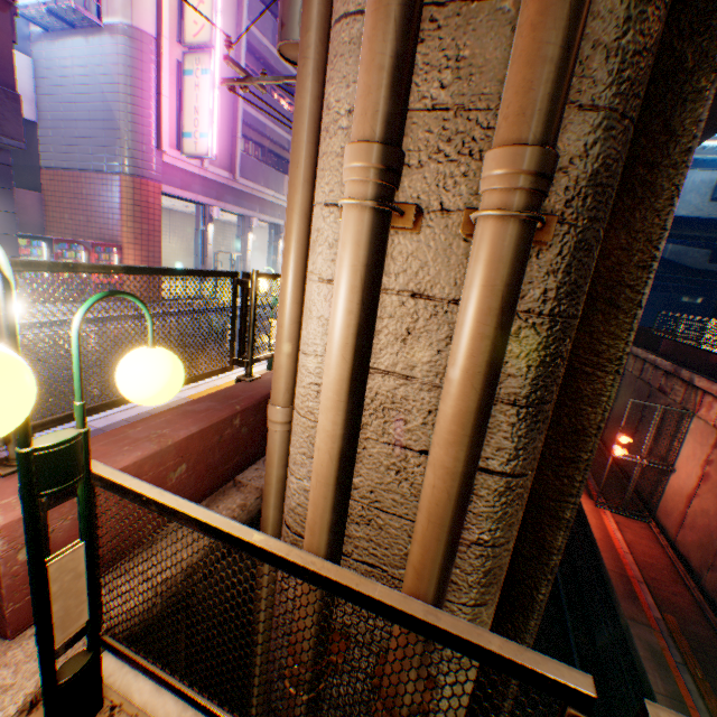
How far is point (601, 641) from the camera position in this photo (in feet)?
34.8

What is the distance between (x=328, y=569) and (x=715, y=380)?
17794mm

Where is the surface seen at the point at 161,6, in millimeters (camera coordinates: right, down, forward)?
(-6551, -11740, 11945)

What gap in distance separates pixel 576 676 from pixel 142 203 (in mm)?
16248

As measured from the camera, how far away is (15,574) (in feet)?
6.40

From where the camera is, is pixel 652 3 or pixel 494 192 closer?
pixel 494 192

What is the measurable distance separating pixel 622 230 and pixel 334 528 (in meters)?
2.26

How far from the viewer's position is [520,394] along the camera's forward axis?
1.65m

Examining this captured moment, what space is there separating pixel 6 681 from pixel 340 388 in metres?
2.31

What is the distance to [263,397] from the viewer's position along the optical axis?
392 cm

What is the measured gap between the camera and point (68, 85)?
12859 millimetres

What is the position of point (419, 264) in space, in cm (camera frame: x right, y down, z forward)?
(29, -44, 170)

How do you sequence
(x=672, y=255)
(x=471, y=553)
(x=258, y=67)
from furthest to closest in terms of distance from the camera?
(x=672, y=255)
(x=258, y=67)
(x=471, y=553)

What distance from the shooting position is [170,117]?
13.4 meters

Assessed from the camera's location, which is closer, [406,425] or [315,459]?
[315,459]

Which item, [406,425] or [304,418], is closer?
[406,425]

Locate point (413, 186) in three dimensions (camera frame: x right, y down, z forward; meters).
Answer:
(0.25, -0.79, 1.64)

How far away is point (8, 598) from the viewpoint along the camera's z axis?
194 centimetres

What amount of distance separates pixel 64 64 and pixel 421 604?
19340 millimetres

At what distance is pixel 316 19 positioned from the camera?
2.07 m

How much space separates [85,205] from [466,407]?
57.2 feet

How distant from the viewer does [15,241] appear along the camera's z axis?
995cm

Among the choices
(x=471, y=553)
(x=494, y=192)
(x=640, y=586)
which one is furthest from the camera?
(x=640, y=586)
